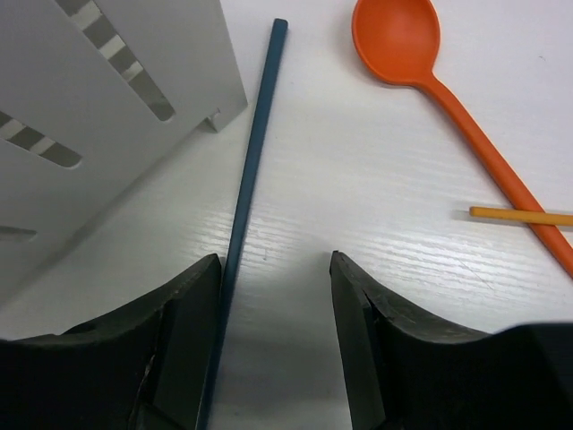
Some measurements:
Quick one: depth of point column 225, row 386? 147 mm or so.
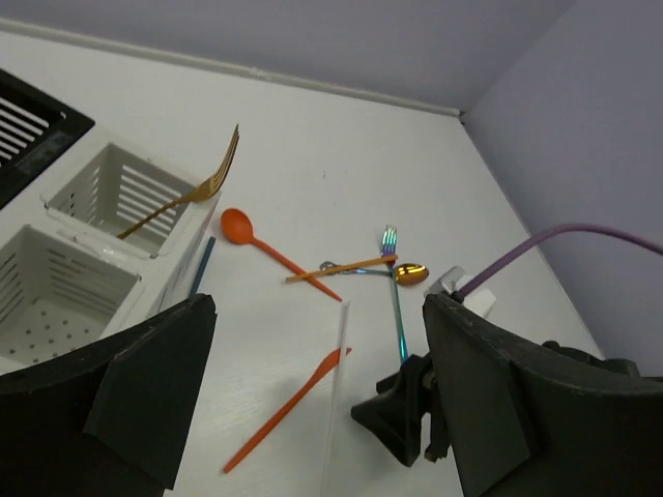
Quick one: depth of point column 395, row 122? 789 mm or so.
